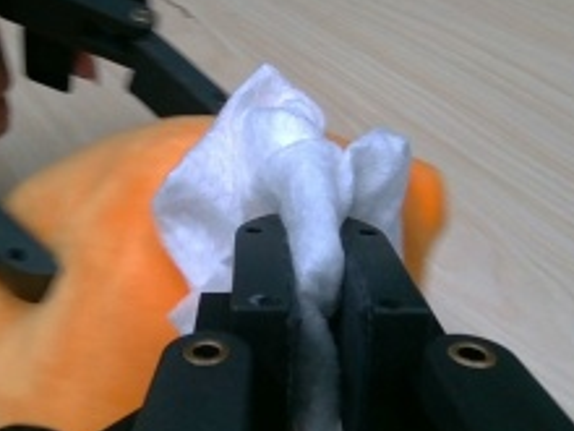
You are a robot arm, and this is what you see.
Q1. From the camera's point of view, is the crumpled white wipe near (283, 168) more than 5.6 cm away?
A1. yes

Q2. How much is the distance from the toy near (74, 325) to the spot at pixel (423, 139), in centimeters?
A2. 22.3

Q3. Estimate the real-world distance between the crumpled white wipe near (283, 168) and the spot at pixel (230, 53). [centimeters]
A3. 27.5

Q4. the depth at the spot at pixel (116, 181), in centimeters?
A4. 12.5

